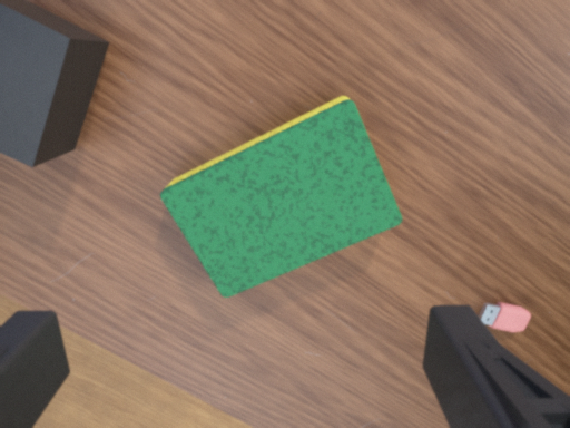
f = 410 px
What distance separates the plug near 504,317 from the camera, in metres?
Roughly 0.268 metres.
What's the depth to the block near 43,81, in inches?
I'd estimate 7.4 inches.
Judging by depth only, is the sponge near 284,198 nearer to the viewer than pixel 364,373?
Yep
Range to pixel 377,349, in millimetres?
Roughly 288 millimetres from the viewpoint.
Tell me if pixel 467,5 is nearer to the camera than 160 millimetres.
Nope
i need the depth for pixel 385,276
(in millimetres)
Pixel 385,276 sits about 268 millimetres away.
